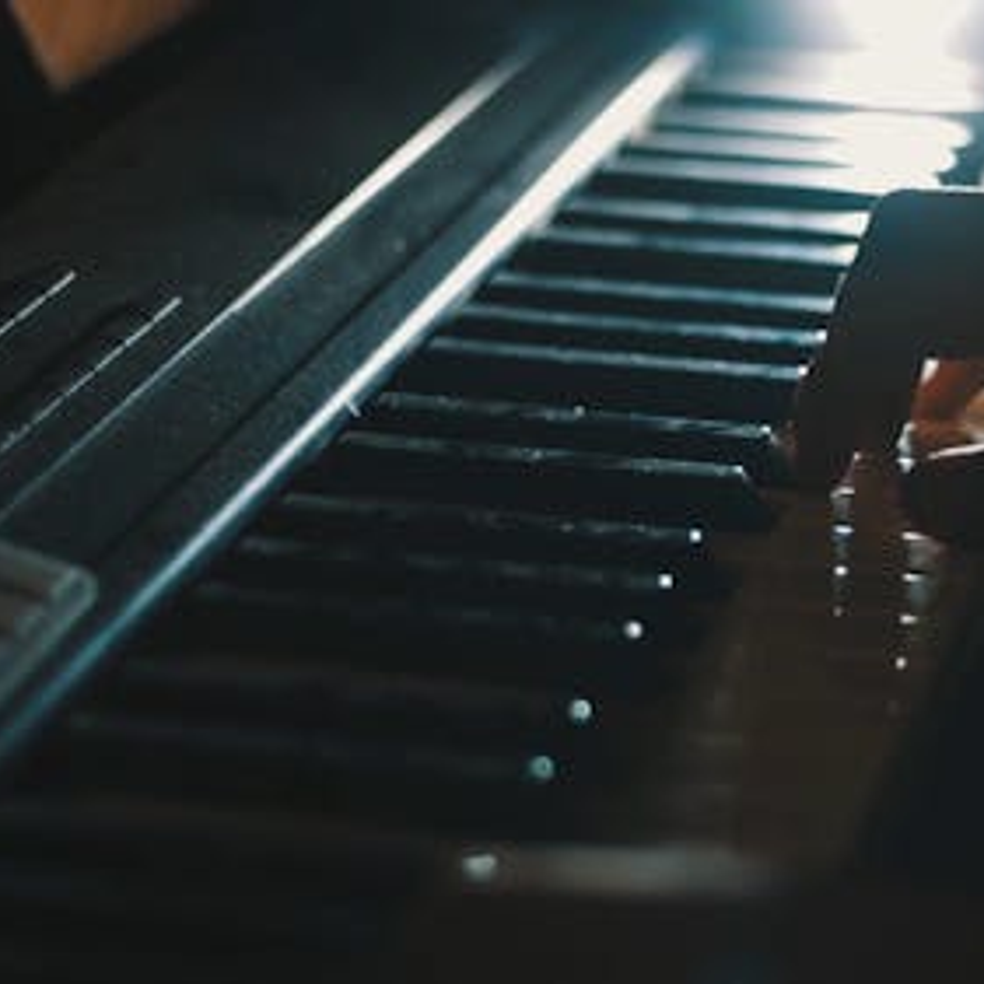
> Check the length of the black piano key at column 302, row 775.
9.0 cm
